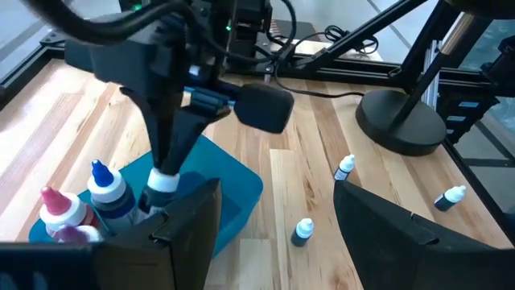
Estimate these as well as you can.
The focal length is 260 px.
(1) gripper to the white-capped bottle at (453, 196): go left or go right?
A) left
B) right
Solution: B
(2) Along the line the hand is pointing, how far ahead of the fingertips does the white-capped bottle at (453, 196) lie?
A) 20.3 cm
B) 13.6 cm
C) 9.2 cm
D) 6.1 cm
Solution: A
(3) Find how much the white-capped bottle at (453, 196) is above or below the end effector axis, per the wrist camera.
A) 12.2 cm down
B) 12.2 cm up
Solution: A
